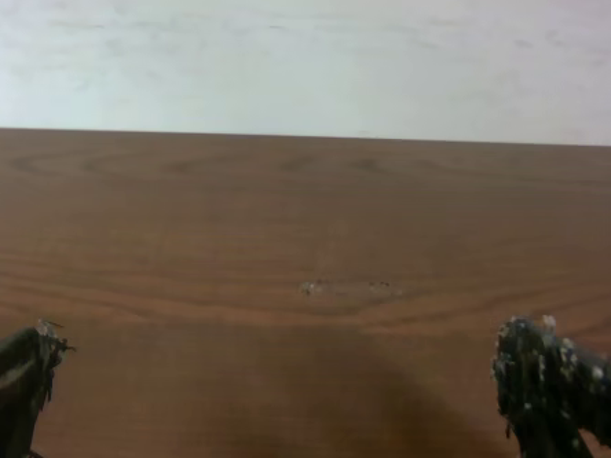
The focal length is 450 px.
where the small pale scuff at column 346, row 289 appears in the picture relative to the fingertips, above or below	above
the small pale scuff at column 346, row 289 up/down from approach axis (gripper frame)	5.4 in down
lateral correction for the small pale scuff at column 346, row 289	right
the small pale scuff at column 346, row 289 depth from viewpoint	14.1 in
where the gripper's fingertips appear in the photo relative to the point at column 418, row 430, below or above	above
